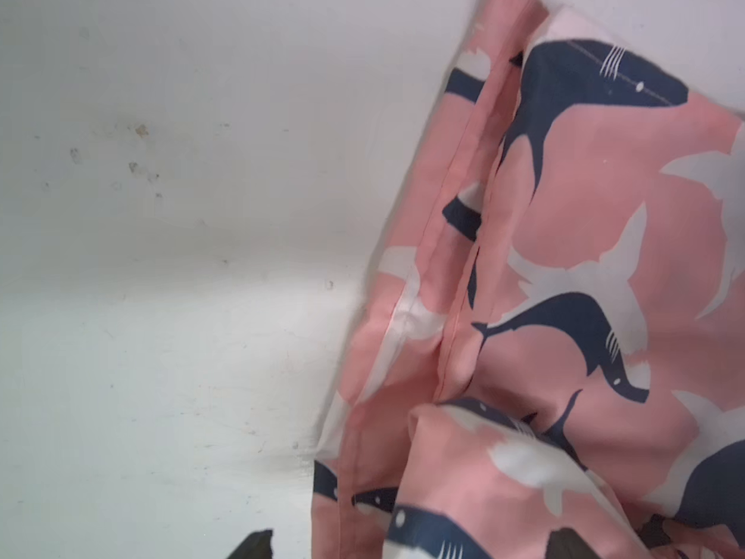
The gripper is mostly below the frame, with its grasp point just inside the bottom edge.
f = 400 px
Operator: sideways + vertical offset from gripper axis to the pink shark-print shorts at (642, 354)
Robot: Right 5.0 inches, down 1.1 inches.
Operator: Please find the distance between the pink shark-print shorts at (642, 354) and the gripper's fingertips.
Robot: 7.2 inches.
